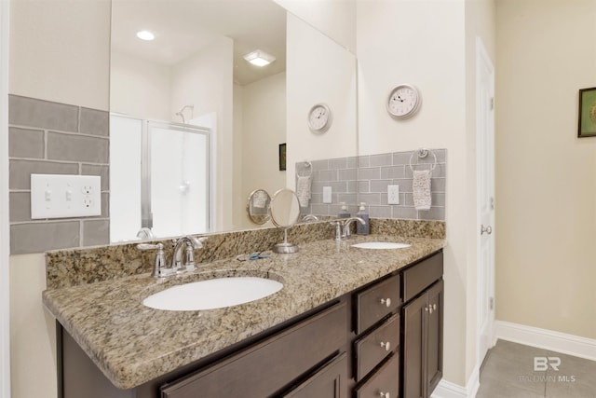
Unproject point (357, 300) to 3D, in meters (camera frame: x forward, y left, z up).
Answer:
(0.99, -0.19, -0.32)

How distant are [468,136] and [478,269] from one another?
0.80m

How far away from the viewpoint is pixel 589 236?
218cm

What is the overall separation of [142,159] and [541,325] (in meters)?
2.91

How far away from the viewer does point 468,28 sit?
69.1 inches

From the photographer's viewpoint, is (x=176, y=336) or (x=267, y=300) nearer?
(x=176, y=336)

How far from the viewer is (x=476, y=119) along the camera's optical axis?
1.87 metres

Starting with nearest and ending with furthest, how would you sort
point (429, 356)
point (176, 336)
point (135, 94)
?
point (176, 336) → point (135, 94) → point (429, 356)

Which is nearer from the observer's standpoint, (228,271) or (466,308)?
(228,271)

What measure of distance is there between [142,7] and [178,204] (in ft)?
2.22

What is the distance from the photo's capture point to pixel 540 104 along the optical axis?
2.33 m

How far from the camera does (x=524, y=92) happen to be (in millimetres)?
2383

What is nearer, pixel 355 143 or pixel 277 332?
pixel 277 332

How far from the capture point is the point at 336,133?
2.00 m

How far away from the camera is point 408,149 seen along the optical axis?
1.88m

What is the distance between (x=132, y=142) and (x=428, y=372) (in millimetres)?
1678

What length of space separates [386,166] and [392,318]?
1.03 m

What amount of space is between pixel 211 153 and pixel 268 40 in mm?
654

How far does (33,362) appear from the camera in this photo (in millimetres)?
797

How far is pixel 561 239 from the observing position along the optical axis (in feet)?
7.46

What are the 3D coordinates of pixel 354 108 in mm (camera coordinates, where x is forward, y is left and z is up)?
(2096, -379, 608)

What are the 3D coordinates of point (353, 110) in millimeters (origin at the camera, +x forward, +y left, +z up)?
(2092, -372, 594)

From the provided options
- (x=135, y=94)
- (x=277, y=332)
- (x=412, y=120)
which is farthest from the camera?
(x=412, y=120)
